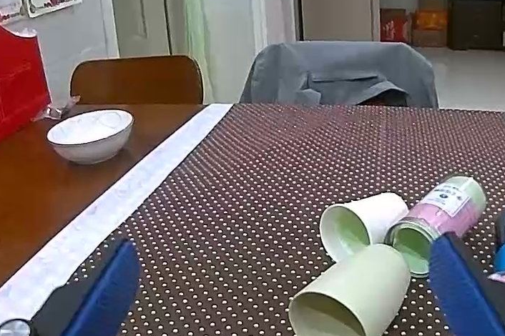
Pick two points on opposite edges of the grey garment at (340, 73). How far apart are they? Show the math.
Actual span ≈ 49.4 cm
Opposite edges: (251, 72), (433, 75)
Span in pixels = √((433 - 251)² + (75 - 72)²) = 182 px
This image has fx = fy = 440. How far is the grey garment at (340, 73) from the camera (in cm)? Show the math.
Distance from the camera = focal length × actual span / span in pixels = 440 × 49.4 / 182 = 119.4 cm
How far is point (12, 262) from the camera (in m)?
0.474
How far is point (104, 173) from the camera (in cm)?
70.3
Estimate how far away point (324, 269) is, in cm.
46.1
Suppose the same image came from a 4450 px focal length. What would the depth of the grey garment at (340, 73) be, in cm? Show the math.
Distance from the camera = focal length × actual span / span in pixels = 4450 × 49.4 / 182 = 1207.9 cm
